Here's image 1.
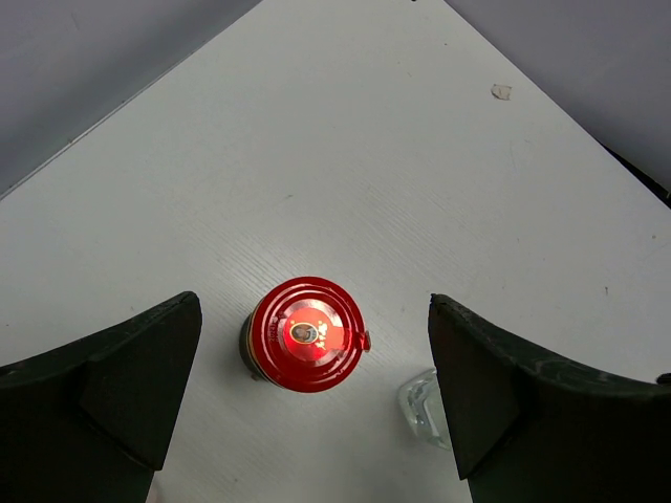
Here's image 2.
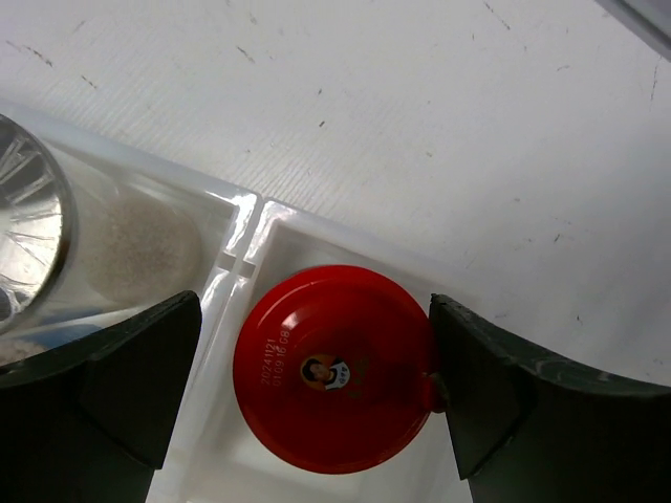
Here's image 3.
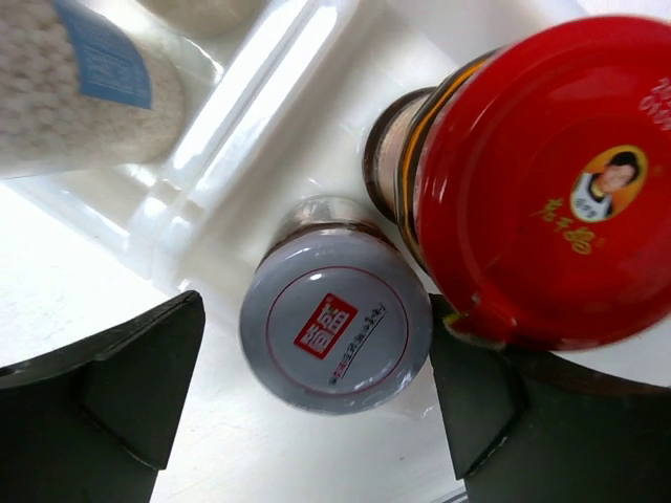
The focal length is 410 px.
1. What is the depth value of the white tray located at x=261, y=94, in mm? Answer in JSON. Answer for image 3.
{"answer_mm": 131}
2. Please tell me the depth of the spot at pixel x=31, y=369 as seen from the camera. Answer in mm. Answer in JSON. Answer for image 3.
{"answer_mm": 78}
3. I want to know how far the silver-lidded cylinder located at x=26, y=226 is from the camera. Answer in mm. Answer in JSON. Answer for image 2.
{"answer_mm": 110}
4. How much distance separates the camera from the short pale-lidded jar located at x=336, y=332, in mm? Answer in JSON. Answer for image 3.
{"answer_mm": 118}
